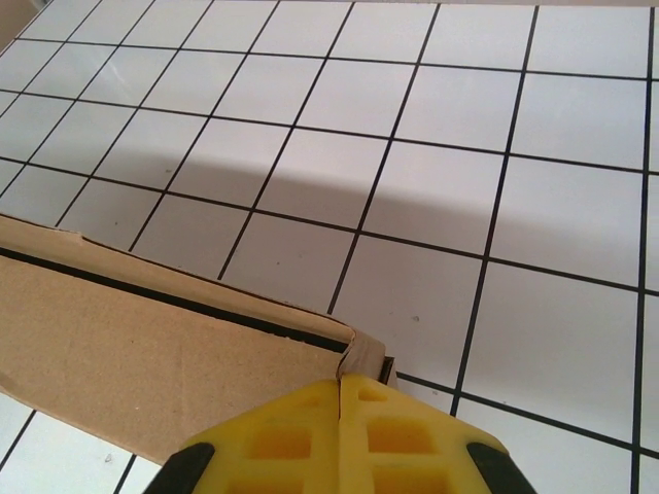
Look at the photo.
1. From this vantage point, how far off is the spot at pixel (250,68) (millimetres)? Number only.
458
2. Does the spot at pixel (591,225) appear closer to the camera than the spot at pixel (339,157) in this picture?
yes
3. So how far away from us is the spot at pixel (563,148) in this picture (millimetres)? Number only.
330
